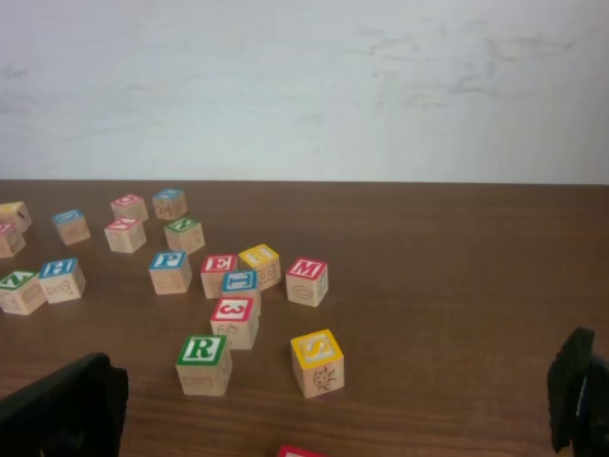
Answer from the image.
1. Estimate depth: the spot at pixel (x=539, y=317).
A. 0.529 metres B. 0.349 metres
B
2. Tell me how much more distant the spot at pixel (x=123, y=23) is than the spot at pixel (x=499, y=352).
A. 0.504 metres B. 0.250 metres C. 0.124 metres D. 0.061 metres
B
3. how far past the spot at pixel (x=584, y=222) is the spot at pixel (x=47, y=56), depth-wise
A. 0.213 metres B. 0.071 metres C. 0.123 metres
C
